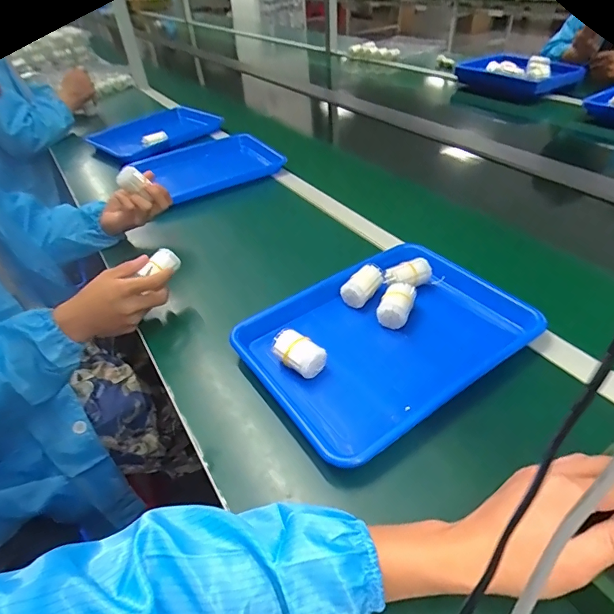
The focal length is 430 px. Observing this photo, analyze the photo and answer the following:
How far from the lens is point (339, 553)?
11.50 inches

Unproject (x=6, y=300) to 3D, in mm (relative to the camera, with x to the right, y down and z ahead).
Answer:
(-434, -9, 621)

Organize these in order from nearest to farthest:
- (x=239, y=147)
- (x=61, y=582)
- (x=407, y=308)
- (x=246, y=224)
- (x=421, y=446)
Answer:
(x=61, y=582), (x=421, y=446), (x=407, y=308), (x=246, y=224), (x=239, y=147)

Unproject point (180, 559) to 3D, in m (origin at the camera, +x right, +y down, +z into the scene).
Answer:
(-0.086, 0.171, 0.291)

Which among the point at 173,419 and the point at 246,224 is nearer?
the point at 173,419

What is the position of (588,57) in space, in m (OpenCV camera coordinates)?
(0.891, -0.791, 1.360)

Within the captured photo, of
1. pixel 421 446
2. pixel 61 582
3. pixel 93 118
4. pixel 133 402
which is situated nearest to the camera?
pixel 61 582

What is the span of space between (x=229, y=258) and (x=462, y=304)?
63.4cm

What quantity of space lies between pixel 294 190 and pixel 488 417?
2.504ft

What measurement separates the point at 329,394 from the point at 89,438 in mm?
438

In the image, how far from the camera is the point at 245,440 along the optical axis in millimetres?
457

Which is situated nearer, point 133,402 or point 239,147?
point 133,402

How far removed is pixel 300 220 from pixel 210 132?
40.3 centimetres

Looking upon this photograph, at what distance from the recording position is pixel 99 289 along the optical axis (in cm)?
57.2

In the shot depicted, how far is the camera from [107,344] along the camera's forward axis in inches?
33.56

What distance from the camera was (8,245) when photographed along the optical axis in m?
0.744

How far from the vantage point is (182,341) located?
0.621 m

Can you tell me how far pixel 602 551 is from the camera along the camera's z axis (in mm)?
283

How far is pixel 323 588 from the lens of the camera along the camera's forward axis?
285mm

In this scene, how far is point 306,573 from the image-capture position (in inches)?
11.19

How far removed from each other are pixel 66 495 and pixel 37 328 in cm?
33.8

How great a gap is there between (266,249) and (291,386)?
0.671m
